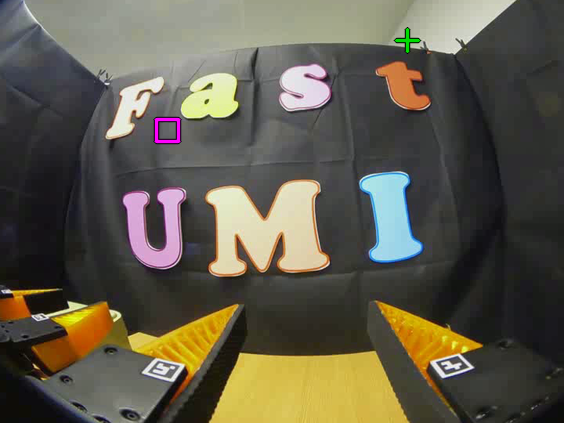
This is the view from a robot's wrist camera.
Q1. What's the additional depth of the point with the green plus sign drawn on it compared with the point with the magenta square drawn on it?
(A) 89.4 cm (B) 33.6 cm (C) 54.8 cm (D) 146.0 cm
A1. C

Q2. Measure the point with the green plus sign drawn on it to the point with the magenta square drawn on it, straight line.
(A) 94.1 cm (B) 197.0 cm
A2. B

